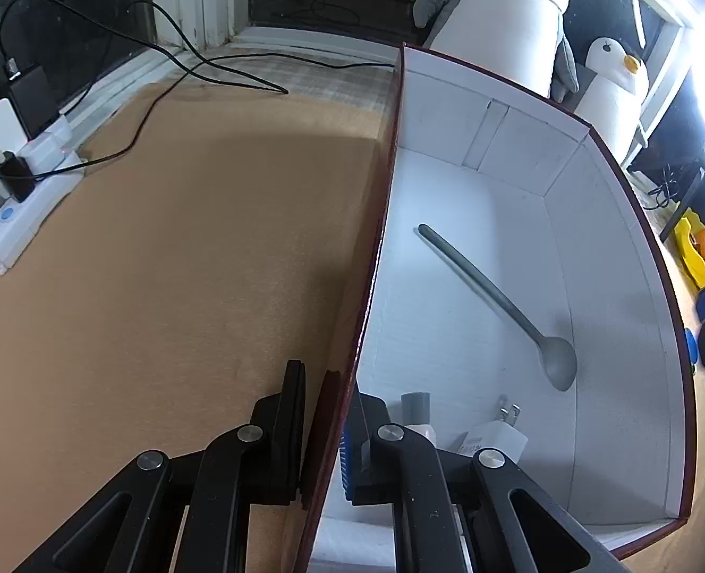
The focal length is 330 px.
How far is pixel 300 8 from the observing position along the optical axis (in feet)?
1.289

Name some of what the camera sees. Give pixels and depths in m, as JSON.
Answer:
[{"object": "spoon", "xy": [502, 298], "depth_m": 0.216}, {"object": "charger", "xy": [496, 437], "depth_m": 0.140}, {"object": "box wall", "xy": [368, 273], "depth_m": 0.096}]

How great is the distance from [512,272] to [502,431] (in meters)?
0.134

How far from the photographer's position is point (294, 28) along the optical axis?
39.9 cm

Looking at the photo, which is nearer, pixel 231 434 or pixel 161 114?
pixel 231 434

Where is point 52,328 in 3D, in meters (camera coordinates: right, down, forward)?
(-0.198, 0.029, 0.147)

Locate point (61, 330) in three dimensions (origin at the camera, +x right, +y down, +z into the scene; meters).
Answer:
(-0.188, 0.030, 0.149)

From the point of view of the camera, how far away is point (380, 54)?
397 millimetres

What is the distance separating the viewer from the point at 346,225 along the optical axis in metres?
0.228

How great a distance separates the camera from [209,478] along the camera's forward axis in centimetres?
5.9

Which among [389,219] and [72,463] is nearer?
[72,463]

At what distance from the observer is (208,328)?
17.3 cm

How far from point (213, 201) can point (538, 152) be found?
0.293 meters

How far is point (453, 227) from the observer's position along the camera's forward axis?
0.246m

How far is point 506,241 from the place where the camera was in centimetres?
25.1

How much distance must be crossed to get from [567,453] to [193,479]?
0.228m

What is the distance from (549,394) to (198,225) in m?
0.272

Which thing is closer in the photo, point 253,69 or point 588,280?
point 588,280
